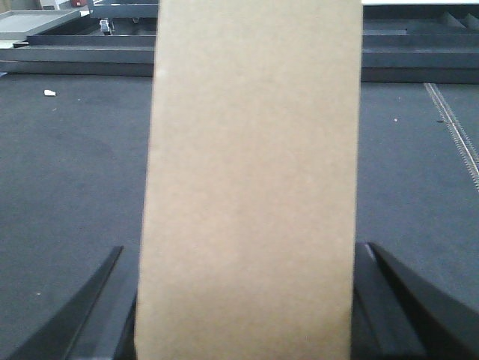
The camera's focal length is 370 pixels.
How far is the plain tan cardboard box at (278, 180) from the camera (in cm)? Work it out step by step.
Physical span ≈ 5.0 cm
Edges: (147, 176), (355, 183)
Span in the image = sqrt((355 - 147)^2 + (183 - 176)^2) = 208 px
Depth = focal length * physical span / span in the image = 370 * 5.0 / 208 = 8.9 cm
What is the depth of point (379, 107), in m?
0.854
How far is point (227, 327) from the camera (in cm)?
8.6
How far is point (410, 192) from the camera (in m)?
0.610
